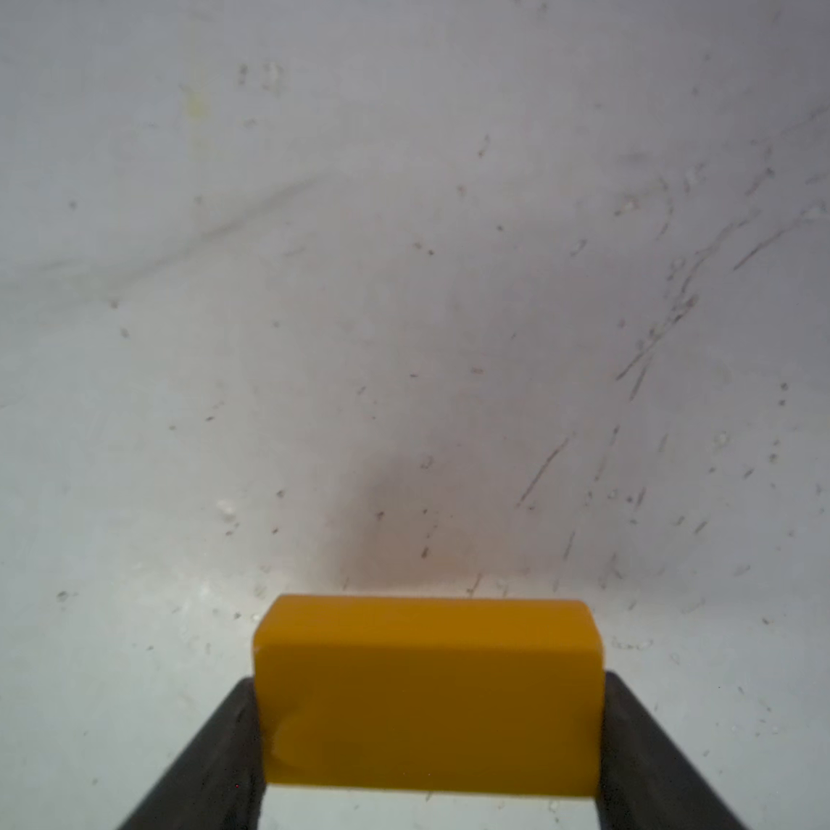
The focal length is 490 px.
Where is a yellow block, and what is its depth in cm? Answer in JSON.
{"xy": [415, 695], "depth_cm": 8.4}
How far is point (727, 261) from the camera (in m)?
0.115
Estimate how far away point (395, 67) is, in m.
0.107
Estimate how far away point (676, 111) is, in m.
0.110
